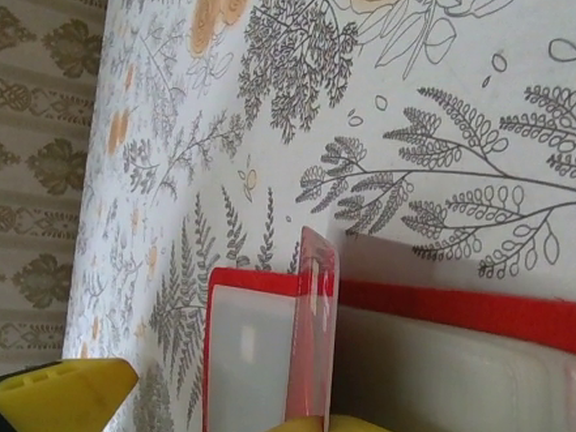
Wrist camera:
lens-to-red credit card seen at (314, 326) distance: 4.3 inches.
camera-to-point (72, 102) distance: 25.1 inches.
range to point (490, 155): 3.7 inches.
viewer distance to point (59, 345): 25.7 inches.
